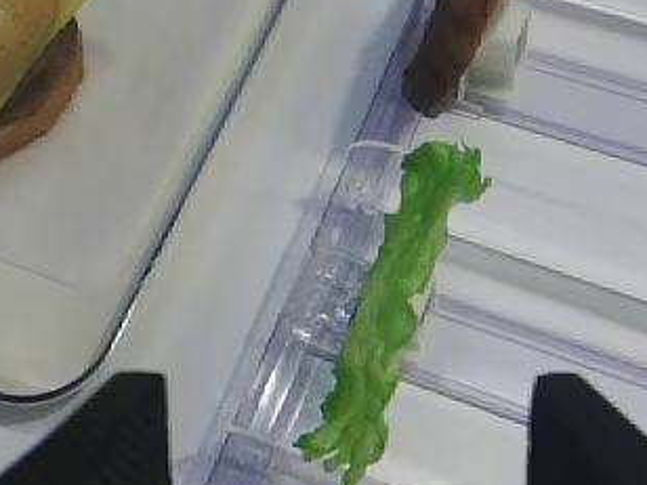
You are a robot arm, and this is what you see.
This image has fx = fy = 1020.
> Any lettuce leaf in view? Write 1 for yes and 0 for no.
1
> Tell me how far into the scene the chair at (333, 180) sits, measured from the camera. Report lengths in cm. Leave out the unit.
Not in frame.
